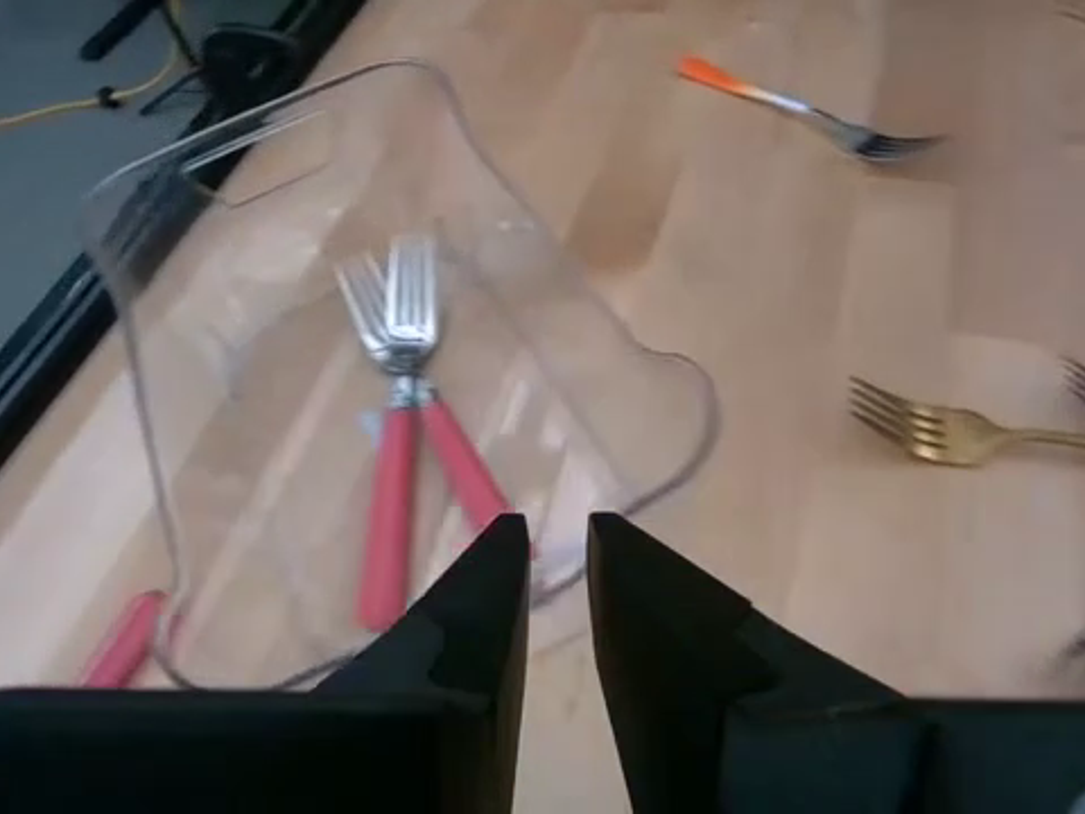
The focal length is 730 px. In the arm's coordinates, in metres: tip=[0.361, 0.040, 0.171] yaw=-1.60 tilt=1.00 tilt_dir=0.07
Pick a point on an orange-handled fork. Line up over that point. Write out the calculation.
Orange-handled fork: at (878, 148)
Going straight down, the gripper lands at: (598, 776)
Offset right in the picture ≈ 0.179 m
Offset up in the picture ≈ 0.302 m
Picture right, in the arm's axes = (cos(yaw), sin(yaw)) = (cos(-1.60), sin(-1.60)) = (-0.029, -1.000)
Picture up, in the arm's axes = (-sin(yaw), cos(yaw)) = (1.000, -0.029)
Move = offset right × picture right + offset up × picture up = 0.179 × (-0.029, -1.000) + 0.302 × (1.000, -0.029) = (0.297, -0.188) m
New position = tip + move = (0.361, 0.040) + (0.297, -0.188) = (0.658, -0.148) m
Length of the move = √(0.297² + (-0.188)²) = 0.352 m
Lined up before moving (within 0.02 m)? 0.352 ≥ 0.02, so no
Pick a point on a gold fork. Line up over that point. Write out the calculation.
Gold fork: at (948, 437)
Going straight down, the gripper lands at: (598, 776)
Offset right in the picture ≈ 0.152 m
Offset up in the picture ≈ 0.117 m
Picture right, in the arm's axes = (cos(yaw), sin(yaw)) = (cos(-1.60), sin(-1.60)) = (-0.029, -1.000)
Picture up, in the arm's axes = (-sin(yaw), cos(yaw)) = (1.000, -0.029)
Move = offset right × picture right + offset up × picture up = 0.152 × (-0.029, -1.000) + 0.117 × (1.000, -0.029) = (0.113, -0.155) m
New position = tip + move = (0.361, 0.040) + (0.113, -0.155) = (0.474, -0.115) m
Length of the move = √(0.113² + (-0.155)²) = 0.192 m
Lined up before moving (within 0.02 m)? 0.192 ≥ 0.02, so no
